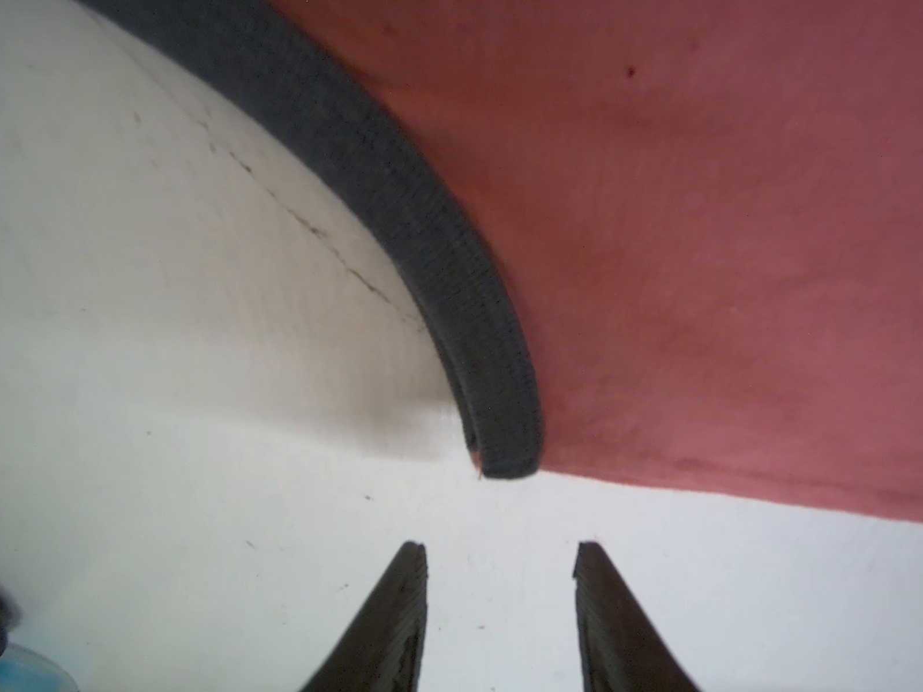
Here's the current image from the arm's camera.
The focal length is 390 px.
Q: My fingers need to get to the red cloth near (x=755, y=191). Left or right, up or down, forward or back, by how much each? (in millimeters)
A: 50 mm to the right, 79 mm up, 18 mm forward
